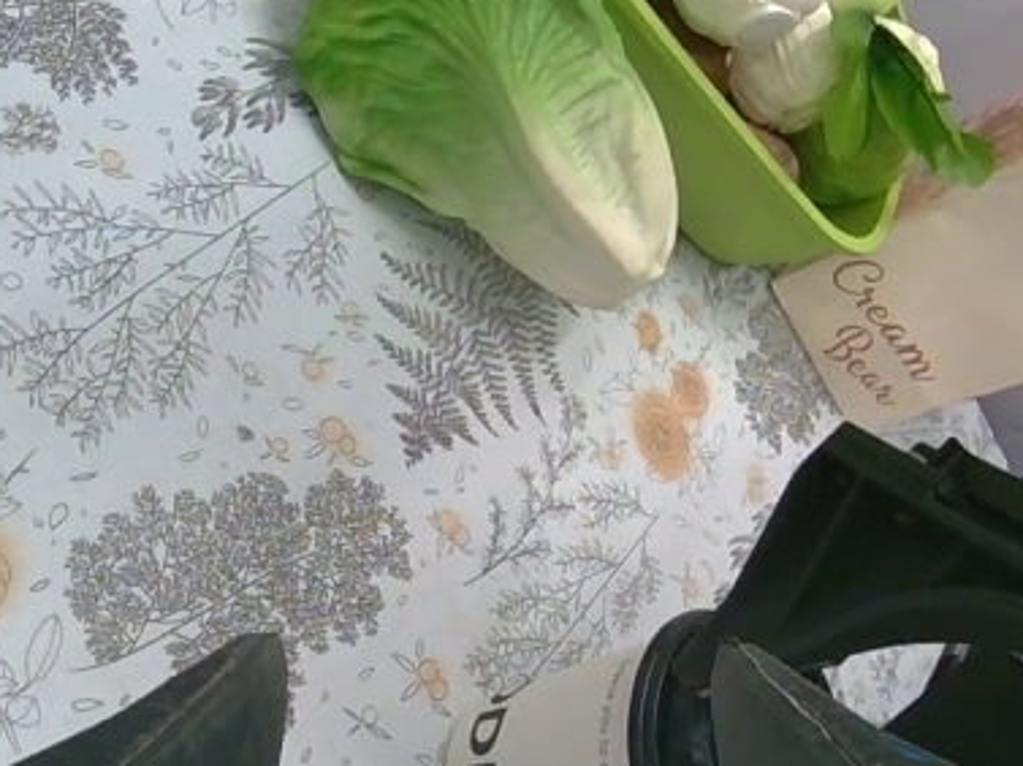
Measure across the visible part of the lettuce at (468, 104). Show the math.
Real size ≈ 11.9 cm
Opposite edges: (339, 165), (617, 36)
Size in the image = sqrt((617 - 339)^2 + (165 - 36)^2) = 306 px
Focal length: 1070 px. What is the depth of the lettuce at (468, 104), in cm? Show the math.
Depth = focal length * real size / size in the image = 1070 * 11.9 / 306 = 41.6 cm
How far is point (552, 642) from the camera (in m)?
0.444
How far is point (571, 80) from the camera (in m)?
0.401
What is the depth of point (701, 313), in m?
0.580
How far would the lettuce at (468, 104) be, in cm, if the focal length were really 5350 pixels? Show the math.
Depth = focal length * real size / size in the image = 5350 * 11.9 / 306 = 208.1 cm
